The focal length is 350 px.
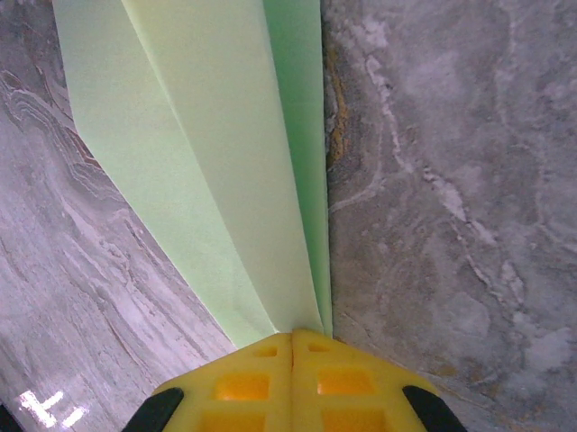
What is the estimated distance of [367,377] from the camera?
0.226 ft

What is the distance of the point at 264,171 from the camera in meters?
0.085

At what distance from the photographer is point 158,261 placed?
0.120 meters

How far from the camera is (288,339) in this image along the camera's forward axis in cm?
8.5

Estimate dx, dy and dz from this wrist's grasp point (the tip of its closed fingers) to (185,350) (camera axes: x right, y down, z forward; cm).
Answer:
(-3.8, 1.3, 3.2)

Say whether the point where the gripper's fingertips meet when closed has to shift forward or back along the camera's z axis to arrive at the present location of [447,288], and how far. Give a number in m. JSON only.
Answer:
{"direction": "back", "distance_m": 0.024}

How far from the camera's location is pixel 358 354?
0.076 m

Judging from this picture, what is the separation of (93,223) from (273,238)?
0.086 meters

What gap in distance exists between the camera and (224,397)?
70 mm

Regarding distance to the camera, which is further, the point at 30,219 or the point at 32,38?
the point at 30,219

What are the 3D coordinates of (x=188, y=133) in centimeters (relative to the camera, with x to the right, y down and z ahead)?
(-2.7, -2.2, 9.3)

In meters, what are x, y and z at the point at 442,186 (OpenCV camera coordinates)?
(0.028, -0.006, 0.065)

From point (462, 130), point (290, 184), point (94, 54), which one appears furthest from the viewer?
point (94, 54)

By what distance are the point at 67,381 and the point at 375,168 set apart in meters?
0.219

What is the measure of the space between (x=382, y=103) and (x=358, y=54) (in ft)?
0.035

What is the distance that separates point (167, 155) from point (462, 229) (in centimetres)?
7.9

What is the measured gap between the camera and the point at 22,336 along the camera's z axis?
0.221 metres

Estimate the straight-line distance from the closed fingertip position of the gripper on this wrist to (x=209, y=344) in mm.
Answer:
36

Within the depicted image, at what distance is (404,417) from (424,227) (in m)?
0.034

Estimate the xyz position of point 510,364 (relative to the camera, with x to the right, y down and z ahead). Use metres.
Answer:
(0.042, 0.028, 0.067)

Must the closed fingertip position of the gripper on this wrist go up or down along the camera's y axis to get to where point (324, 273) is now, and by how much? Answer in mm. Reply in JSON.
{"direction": "up", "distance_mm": 22}

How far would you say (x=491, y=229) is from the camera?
0.062m

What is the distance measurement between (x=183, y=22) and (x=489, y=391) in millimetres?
107

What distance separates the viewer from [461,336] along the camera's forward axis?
2.76 inches

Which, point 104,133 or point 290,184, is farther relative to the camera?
point 104,133

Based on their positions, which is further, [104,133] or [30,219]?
[30,219]

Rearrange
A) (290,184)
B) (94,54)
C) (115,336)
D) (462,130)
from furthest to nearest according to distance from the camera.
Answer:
(115,336) → (94,54) → (290,184) → (462,130)
